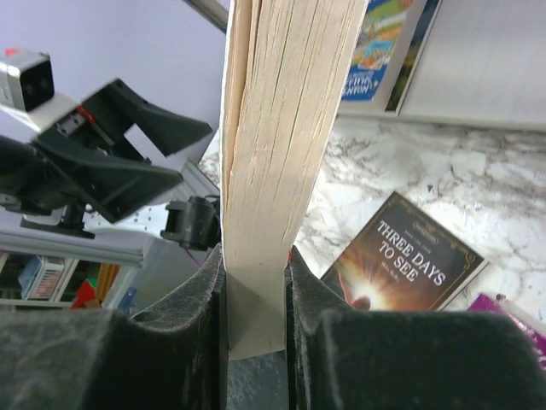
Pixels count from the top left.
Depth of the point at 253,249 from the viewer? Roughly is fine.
about 11 centimeters
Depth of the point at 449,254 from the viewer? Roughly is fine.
about 39 centimeters
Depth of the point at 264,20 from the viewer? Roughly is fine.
about 8 centimeters
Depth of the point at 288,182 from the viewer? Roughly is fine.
about 10 centimeters
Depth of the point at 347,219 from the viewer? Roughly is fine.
about 51 centimeters
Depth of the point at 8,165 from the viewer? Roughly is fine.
about 33 centimeters
